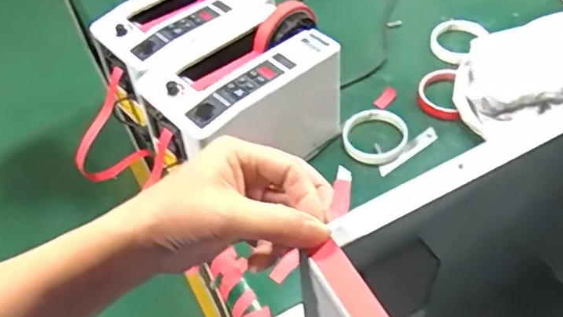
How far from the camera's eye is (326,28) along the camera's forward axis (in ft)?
2.940

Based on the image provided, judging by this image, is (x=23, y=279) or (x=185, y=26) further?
(x=185, y=26)

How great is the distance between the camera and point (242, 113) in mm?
604

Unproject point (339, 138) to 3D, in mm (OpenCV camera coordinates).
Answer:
(78, -27, 756)

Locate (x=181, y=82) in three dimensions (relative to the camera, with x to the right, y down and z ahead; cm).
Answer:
(-11.4, -8.6, 64.0)

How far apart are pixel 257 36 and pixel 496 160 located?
1.378 feet

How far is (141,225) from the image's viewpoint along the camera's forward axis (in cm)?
28.2

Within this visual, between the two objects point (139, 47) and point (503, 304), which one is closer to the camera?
point (503, 304)

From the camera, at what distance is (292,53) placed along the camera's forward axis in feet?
2.159

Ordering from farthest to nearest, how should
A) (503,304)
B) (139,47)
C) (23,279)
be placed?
(139,47) > (503,304) > (23,279)

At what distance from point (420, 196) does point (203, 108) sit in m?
0.353

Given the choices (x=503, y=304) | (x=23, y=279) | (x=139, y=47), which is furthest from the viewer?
(x=139, y=47)

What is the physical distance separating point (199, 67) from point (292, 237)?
428 millimetres

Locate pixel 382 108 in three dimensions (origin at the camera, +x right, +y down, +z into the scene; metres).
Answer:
(0.142, -0.069, 0.786)

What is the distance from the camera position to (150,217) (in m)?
0.284

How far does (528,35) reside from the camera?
74.0 centimetres

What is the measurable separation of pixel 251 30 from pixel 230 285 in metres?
0.311

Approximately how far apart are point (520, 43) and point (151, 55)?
18.61 inches

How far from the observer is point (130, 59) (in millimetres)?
688

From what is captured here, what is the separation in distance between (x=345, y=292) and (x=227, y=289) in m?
0.383

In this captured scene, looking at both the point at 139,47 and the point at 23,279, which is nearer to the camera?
the point at 23,279

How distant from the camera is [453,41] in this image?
88.8 centimetres

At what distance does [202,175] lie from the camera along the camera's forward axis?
291mm
